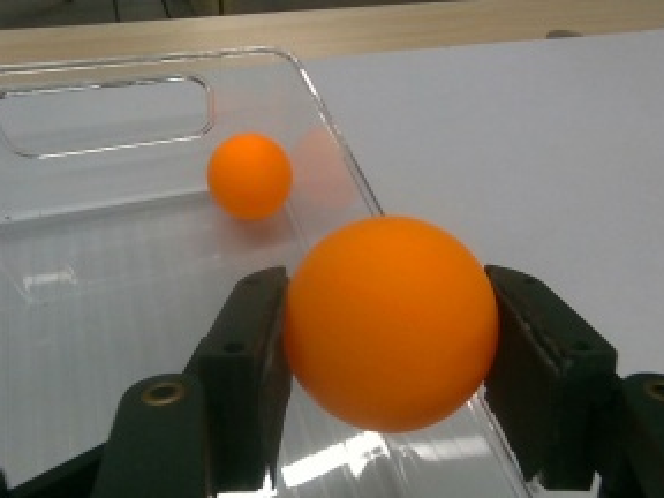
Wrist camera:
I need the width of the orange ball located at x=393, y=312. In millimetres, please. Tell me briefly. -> The width of the orange ball located at x=393, y=312 is 35 millimetres.
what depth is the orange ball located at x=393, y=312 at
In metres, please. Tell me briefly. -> In this image, the depth of the orange ball located at x=393, y=312 is roughly 0.070 metres.
